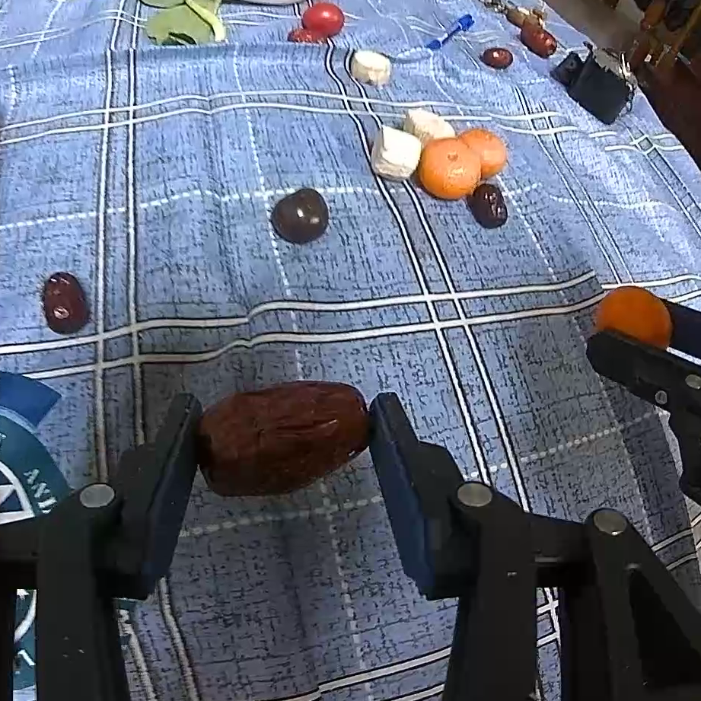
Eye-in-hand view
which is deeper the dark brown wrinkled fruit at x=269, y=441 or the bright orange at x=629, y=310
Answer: the bright orange
